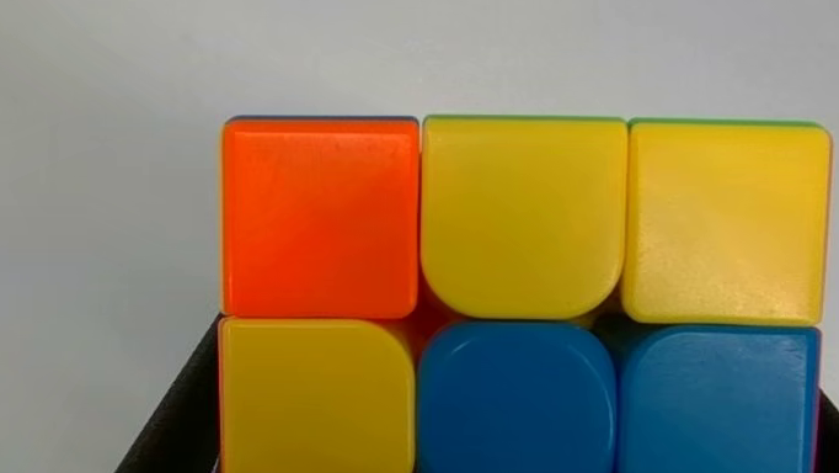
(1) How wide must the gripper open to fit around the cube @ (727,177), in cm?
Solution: 2.0 cm
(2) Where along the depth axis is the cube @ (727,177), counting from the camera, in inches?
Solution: 3.1 in
